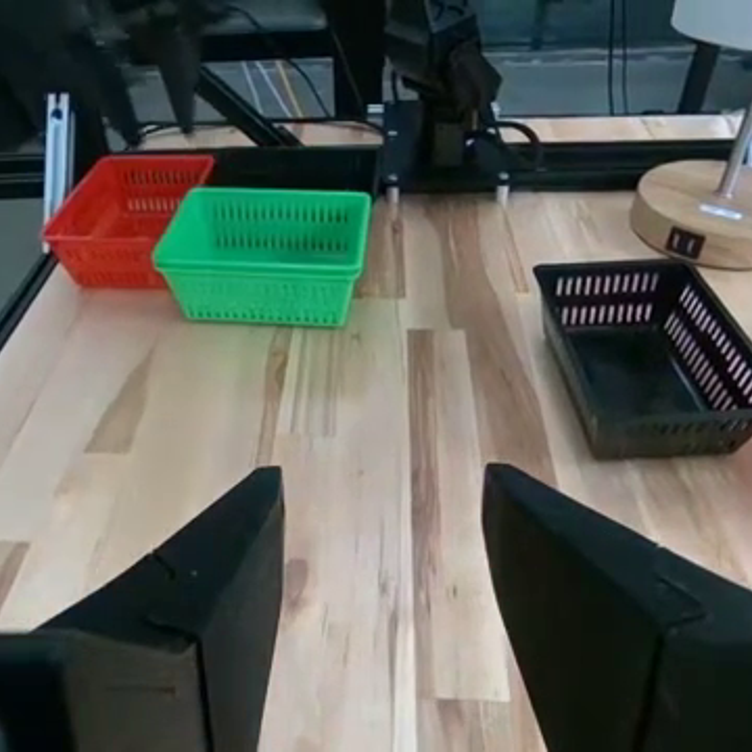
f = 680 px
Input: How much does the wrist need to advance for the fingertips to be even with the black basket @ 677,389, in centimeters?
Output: 32.7 centimeters in the pointing direction.
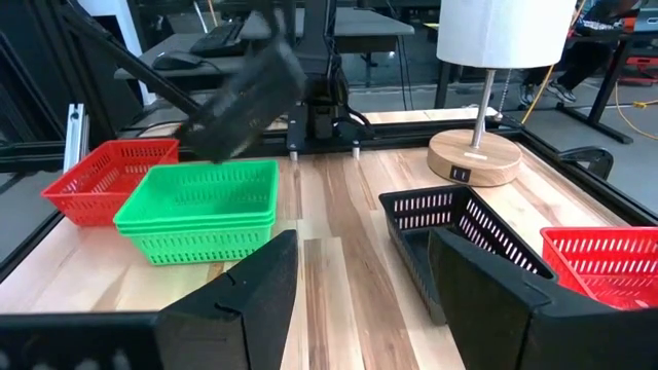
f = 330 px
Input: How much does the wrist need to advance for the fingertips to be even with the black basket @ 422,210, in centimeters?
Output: 26.4 centimeters in the pointing direction.
